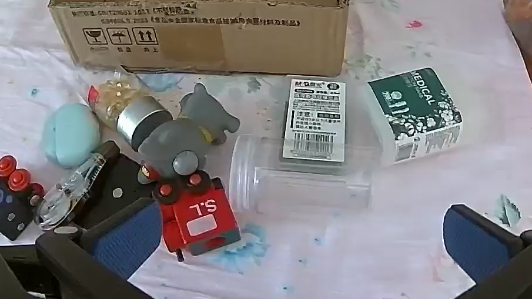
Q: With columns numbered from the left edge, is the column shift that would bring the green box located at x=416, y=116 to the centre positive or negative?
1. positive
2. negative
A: 2
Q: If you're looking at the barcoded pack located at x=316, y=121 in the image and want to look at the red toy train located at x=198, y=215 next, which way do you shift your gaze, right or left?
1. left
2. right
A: 1
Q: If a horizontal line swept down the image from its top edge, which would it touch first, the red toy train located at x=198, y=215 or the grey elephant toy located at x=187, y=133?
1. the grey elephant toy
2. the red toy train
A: 1
